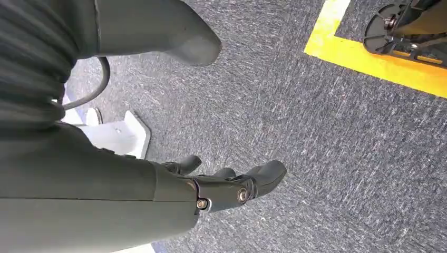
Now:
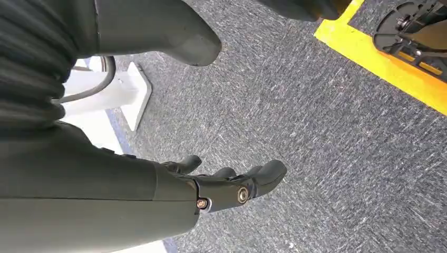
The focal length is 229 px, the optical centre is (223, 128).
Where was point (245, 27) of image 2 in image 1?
[235, 57]
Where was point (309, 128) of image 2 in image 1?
[320, 142]
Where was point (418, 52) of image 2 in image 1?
[414, 46]
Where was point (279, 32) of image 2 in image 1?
[269, 55]
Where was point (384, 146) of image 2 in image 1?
[403, 145]
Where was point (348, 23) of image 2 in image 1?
[335, 34]
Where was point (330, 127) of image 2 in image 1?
[341, 137]
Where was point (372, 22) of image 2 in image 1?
[358, 29]
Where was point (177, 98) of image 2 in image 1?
[177, 138]
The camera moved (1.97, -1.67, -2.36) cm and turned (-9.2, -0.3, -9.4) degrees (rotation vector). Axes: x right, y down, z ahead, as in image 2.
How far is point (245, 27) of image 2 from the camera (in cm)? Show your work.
In image 1: (235, 57)
Lens distortion: small
Corrected for the turn = (235, 57) rotated by (9.2, 0.3, 9.4) degrees = (252, 18)
Shift in y = 18 − 27 = -9 px, too small to triangulate
Depth ≈ 74.2 cm
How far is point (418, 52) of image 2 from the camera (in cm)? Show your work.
In image 1: (414, 46)
Lens distortion: small
Corrected for the turn = (414, 46) rotated by (9.2, 0.3, 9.4) degrees = (443, 37)
Shift in x = 443 − 418 = 25 px
Pixels from centre = 443 − 223 = 220 px
Depth = (focal length × move right − pixels from centre × move ahead) ÷ shift = (229 × 1.97 − 220 × (-2.36)) ÷ 25 = (451.13 − (-519.2)) ÷ 25 = 970.33 ÷ 25 = 38.8 cm
